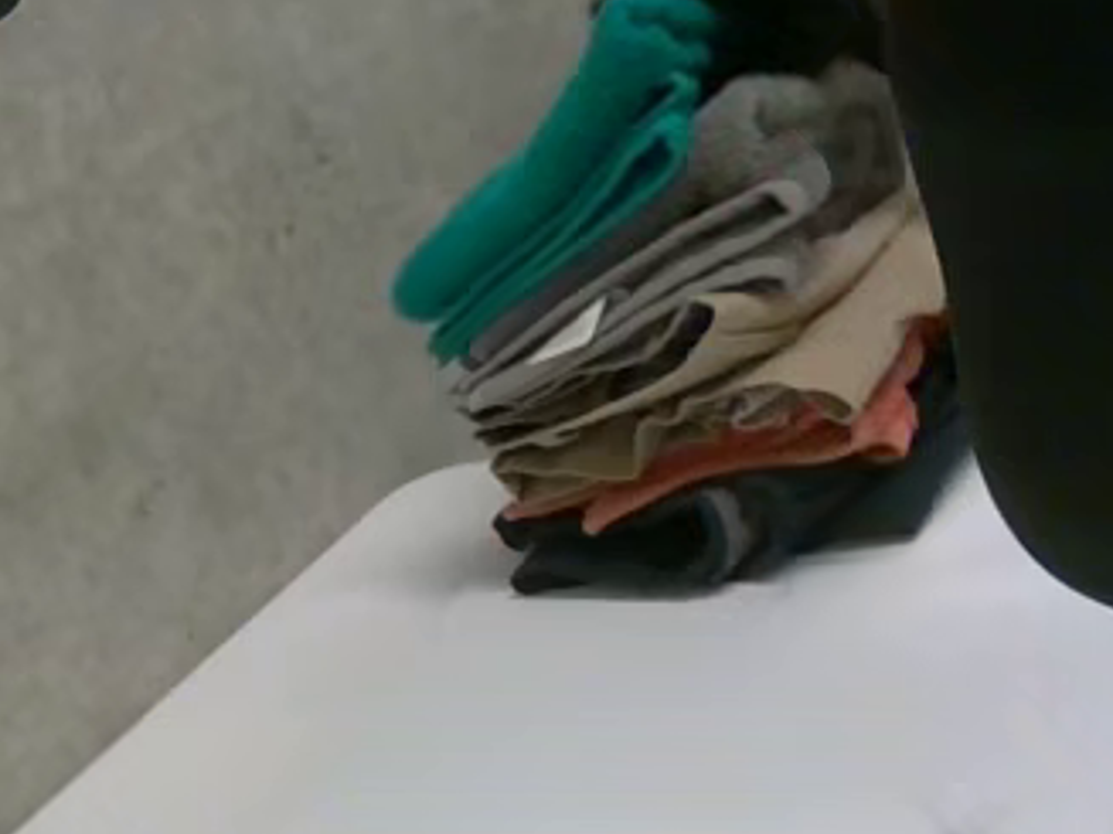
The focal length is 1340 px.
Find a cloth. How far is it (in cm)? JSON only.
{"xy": [614, 137], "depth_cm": 59.1}
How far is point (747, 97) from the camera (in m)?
0.558
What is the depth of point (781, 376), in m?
0.561
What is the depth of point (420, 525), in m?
0.908
